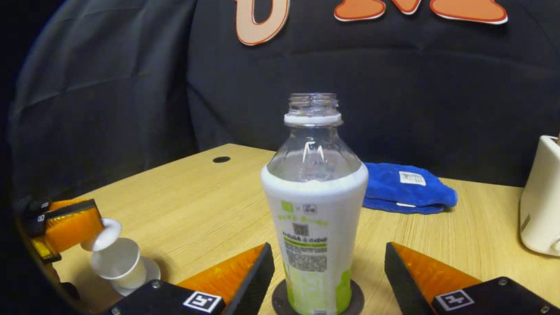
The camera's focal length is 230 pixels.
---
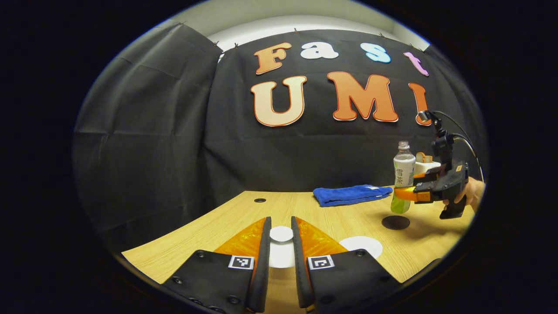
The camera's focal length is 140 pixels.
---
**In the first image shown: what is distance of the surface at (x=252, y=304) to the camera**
Approximately 9.2 centimeters.

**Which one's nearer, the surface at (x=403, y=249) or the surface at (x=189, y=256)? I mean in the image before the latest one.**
The surface at (x=403, y=249).

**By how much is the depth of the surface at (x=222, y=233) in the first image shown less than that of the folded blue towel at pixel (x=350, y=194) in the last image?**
19.7 centimeters.

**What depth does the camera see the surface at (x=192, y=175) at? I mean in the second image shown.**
Approximately 62.1 centimeters.

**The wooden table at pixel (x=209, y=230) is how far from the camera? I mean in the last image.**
Approximately 32.3 centimeters.

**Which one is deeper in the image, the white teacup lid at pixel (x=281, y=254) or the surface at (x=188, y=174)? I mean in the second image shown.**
The surface at (x=188, y=174).

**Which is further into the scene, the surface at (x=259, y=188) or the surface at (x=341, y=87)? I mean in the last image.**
The surface at (x=259, y=188).

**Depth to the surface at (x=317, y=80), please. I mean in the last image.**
Approximately 61.8 centimeters.

